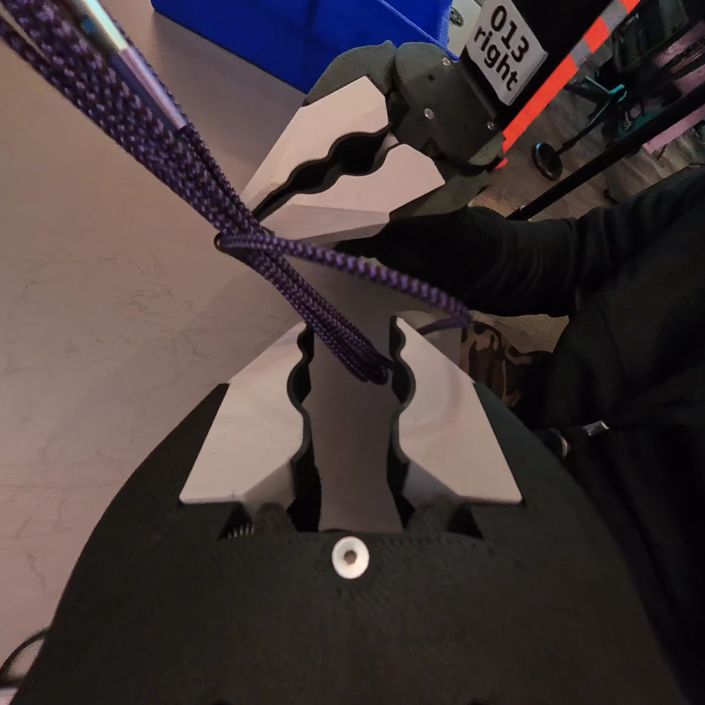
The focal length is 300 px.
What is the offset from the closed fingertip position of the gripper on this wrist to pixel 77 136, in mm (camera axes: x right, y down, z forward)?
(-208, -148, 72)

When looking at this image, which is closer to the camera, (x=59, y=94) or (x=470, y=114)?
(x=470, y=114)

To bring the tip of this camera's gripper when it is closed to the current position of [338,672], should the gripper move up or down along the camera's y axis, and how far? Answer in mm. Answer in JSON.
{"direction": "down", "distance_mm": 57}

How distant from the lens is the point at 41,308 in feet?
0.639

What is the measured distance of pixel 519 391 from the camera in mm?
375

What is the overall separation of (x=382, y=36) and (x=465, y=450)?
34.9 cm

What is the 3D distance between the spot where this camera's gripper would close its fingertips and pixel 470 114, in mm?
127

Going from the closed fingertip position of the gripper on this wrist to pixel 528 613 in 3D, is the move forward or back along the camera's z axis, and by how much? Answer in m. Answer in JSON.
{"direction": "back", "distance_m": 0.108}

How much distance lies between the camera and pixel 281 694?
3.7cm

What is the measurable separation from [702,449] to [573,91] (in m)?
2.880

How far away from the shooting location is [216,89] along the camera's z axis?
0.909 feet

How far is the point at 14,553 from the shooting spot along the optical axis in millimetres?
168

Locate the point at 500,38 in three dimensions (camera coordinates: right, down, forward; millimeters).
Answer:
(70, -149, 140)

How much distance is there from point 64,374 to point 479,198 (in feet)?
5.724

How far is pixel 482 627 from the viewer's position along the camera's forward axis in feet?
0.137

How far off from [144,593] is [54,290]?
242 mm

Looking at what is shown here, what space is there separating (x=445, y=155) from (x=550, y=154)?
2.333 metres

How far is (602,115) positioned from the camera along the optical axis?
1755 millimetres

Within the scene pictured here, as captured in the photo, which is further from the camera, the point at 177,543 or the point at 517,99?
the point at 517,99

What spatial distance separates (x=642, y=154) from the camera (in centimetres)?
248.7

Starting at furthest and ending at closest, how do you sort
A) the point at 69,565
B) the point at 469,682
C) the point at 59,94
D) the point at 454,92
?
the point at 59,94 > the point at 69,565 > the point at 454,92 > the point at 469,682

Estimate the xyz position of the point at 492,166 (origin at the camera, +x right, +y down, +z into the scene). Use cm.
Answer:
(8.0, -10.6, 16.8)

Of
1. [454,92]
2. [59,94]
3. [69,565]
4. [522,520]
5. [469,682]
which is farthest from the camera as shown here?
[59,94]

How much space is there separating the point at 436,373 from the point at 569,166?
103.96 inches

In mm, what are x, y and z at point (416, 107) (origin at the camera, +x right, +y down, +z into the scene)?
(31, -119, 144)

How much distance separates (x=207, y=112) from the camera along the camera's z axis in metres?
0.268

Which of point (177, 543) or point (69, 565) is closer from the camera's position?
point (177, 543)
